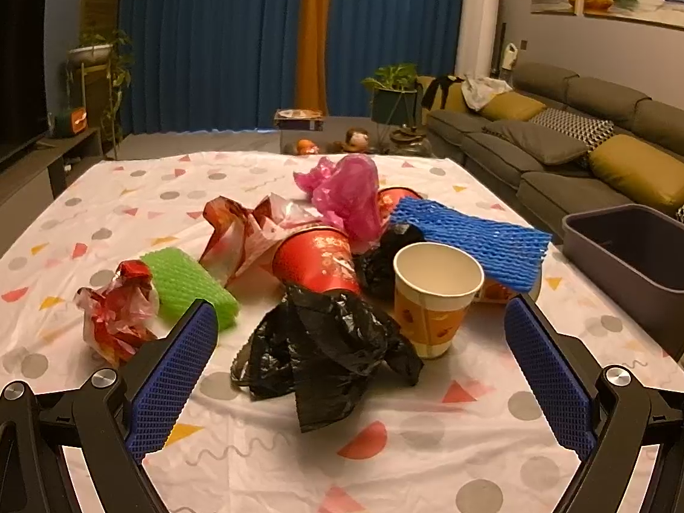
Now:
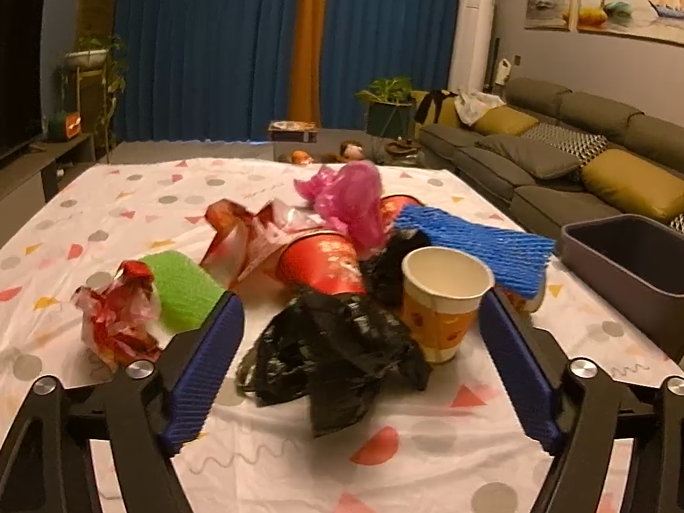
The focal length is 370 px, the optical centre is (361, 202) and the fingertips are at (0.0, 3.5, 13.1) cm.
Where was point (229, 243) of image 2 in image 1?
[227, 239]
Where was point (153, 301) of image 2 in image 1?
[152, 300]
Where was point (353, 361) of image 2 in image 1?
[337, 360]
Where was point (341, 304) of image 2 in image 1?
[331, 302]
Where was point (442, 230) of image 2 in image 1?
[437, 223]
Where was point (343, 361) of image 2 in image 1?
[328, 360]
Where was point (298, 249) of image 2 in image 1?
[292, 245]
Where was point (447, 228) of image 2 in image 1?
[443, 221]
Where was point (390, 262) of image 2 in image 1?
[384, 257]
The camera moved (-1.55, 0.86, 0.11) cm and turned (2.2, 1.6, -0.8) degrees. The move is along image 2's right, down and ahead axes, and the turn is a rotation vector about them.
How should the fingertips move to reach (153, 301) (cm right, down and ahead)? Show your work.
Same point in image 1: (152, 300)
Lens distortion: too large to triangulate
Depth by eye ≈ 25.0 cm
Right of the camera ≈ -16.3 cm
Down from the camera ≈ 7.8 cm
Offset = (right, down, depth) − fingertips = (-16.3, 7.8, 25.0) − (0.0, 3.5, 13.1) = (-16.3, 4.3, 11.9) cm
Would closing now pinch that exact spot? no
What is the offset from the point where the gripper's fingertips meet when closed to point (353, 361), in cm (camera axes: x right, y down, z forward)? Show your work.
Same point in image 1: (337, 360)
Lens distortion: small
Corrected for the turn = (337, 360) rotated by (-2.2, -1.6, 0.8) degrees = (324, 377)
Parallax in x = 324 − 353 = -29 px
Pixels from centre = 324 − 361 = -37 px
Depth = (focal length × move right − pixels from centre × move ahead) ÷ parallax = (370 × (-1.55) − (-37) × 0.11) ÷ (-29) = (-573.5 − (-4.07)) ÷ (-29) = -569.43 ÷ (-29) = 19.6 cm
Right of the camera ≈ -0.4 cm
Down from the camera ≈ 9.0 cm
Offset = (right, down, depth) − fingertips = (-0.4, 9.0, 19.6) − (0.0, 3.5, 13.1) = (-0.4, 5.5, 6.5) cm
Would closing now pinch that exact spot? no
